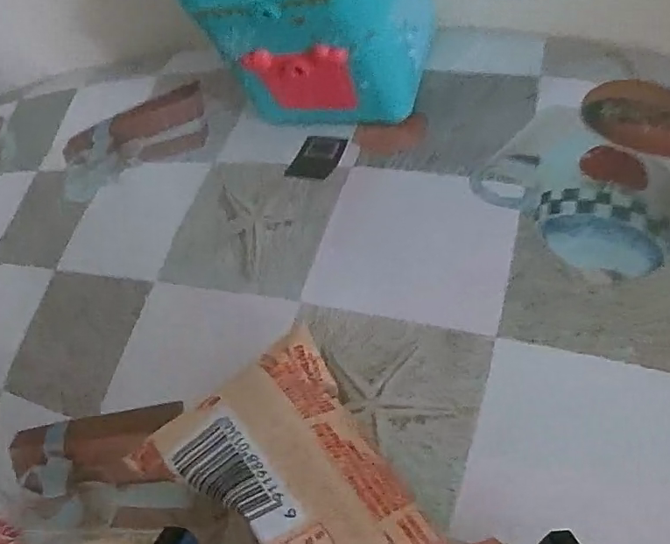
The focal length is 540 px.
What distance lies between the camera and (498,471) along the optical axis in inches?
5.46

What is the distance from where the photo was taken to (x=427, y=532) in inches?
4.61

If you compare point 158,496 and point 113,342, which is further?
point 113,342

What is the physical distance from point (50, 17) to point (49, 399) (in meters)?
0.247

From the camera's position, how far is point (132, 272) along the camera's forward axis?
0.217 m

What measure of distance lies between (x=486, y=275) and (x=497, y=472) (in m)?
0.064

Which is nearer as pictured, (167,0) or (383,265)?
(383,265)

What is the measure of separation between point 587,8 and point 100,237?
0.791 ft

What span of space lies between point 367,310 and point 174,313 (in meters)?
0.075

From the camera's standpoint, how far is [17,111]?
0.333 meters

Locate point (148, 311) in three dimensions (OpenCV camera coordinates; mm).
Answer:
(-73, 13, 204)

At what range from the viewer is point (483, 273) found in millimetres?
171

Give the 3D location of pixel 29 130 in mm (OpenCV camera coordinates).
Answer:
(-202, -105, 312)

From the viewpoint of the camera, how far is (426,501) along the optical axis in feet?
0.458

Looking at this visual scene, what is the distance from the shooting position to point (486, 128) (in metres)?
0.204

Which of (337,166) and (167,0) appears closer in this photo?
(337,166)

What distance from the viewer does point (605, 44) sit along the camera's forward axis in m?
0.211
